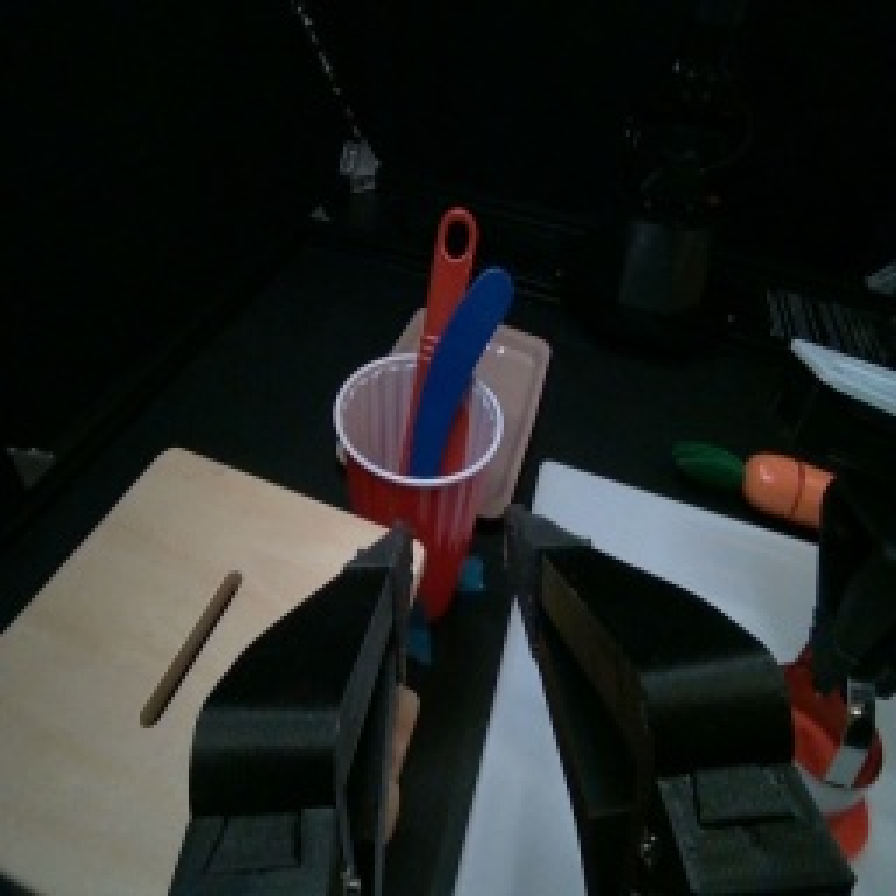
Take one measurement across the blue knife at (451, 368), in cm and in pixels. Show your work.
Real size ~ 2.5 cm
Edges: (433, 361), (472, 377)
Size in pixels = sqrt((472 - 433)**2 + (377 - 361)**2) = 42 px
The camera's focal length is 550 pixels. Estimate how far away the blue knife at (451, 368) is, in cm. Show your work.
Depth = focal length * real size / size in pixels = 550 * 2.5 / 42 = 32.7 cm
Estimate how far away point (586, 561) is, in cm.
10.9
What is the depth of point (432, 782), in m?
0.299
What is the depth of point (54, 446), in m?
0.419
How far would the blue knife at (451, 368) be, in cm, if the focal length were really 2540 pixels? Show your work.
Depth = focal length * real size / size in pixels = 2540 * 2.5 / 42 = 151.2 cm
